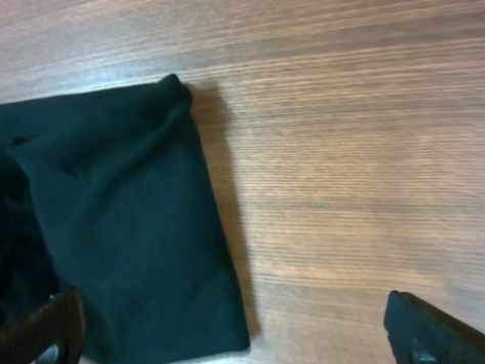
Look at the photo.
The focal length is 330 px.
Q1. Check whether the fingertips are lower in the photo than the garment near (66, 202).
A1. Yes.

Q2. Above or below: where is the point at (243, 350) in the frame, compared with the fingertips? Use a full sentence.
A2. In the frame, the point at (243, 350) is below the fingertips.

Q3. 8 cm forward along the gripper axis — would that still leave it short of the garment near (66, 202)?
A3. Yes.

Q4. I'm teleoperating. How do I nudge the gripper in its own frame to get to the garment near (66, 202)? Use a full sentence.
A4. Shift 5.4 in to the left, 1.9 in down and 6.2 in forward.

